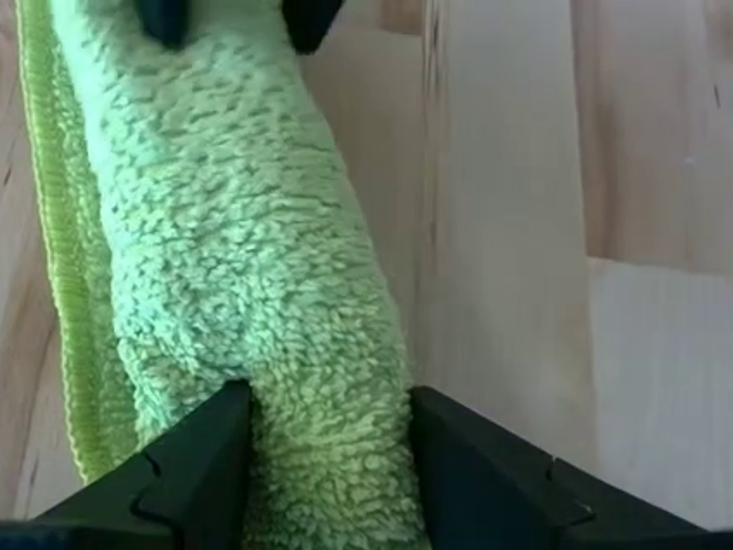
> What's the spacing between the jaw tips and the green cloth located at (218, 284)?
roughly 3.5cm
